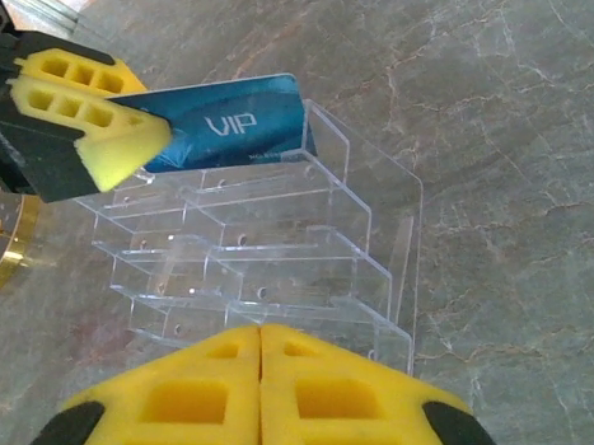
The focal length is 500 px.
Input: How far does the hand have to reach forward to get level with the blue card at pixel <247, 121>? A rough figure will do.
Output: ~5 inches
